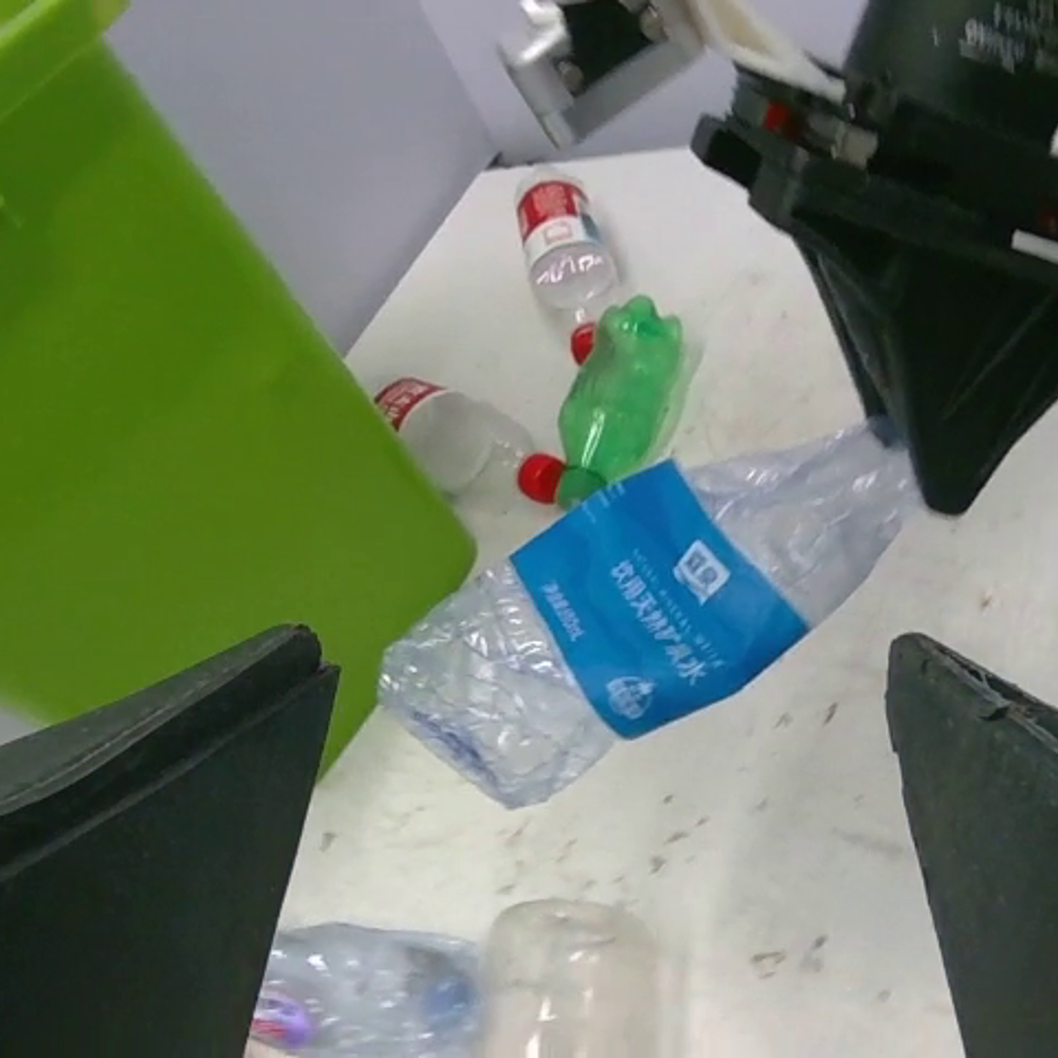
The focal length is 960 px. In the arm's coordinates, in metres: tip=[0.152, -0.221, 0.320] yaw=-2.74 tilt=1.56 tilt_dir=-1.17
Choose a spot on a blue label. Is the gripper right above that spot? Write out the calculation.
Blue label: at (668, 616)
Spot straight below the gripper: (910, 1047)
Error right in the picture ≈ -0.022 m
Error up in the picture ≈ 0.073 m
Picture right, in the arm's axes = (cos(yaw), sin(yaw)) = (cos(-2.74), sin(-2.74)) = (-0.920, -0.391)
Picture up, in the arm's axes = (-sin(yaw), cos(yaw)) = (0.391, -0.920)
Move = error right × picture right + error up × picture up = -0.022 × (-0.920, -0.391) + 0.073 × (0.391, -0.920) = (0.049, -0.059) m
New position = tip + move = (0.152, -0.221) + (0.049, -0.059) = (0.201, -0.280) m
Length of the move = √(0.049² + (-0.059)²) = 0.077 m
Lined up (within 0.02 m)? 0.077 ≥ 0.02, so no
